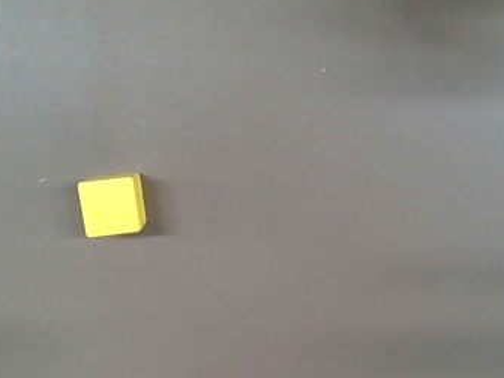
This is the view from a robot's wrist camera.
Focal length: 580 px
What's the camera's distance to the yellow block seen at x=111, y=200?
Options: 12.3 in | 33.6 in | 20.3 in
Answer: 20.3 in
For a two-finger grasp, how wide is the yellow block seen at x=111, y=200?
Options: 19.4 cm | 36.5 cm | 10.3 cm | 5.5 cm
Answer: 5.5 cm
